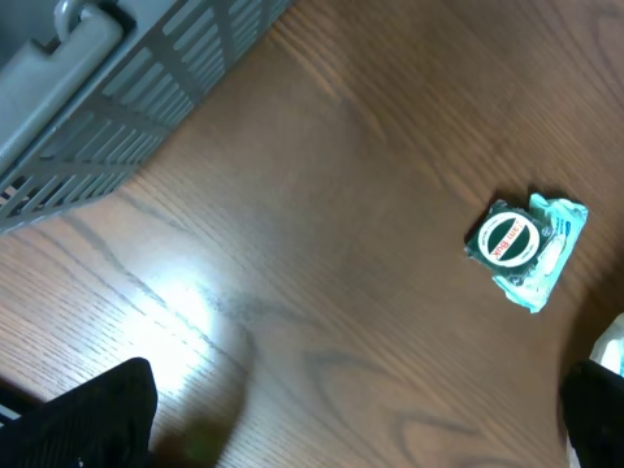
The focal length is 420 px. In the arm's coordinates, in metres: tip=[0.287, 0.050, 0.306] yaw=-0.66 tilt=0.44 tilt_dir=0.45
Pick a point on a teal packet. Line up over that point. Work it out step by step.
Teal packet: pixel (555, 216)
Where the gripper would land: (285, 248)
Gap right in the picture ≈ 0.266 m
Gap up in the picture ≈ 0.034 m
Picture right, in the arm's axes = (cos(yaw), sin(yaw)) = (cos(-0.66), sin(-0.66)) = (0.790, -0.613)
Picture up, in the arm's axes = (-sin(yaw), cos(yaw)) = (0.613, 0.790)
Move = gap right * picture right + gap up * picture up = 0.266 * (0.790, -0.613) + 0.034 * (0.613, 0.790) = (0.231, -0.136) m
New position = tip + move = (0.287, 0.050) + (0.231, -0.136) = (0.518, -0.086) m
Distance to move = sqrt(0.231^2 + (-0.136)^2) = 0.268 m
Already lined up (within 0.02 m)? 0.268 >= 0.02, so no
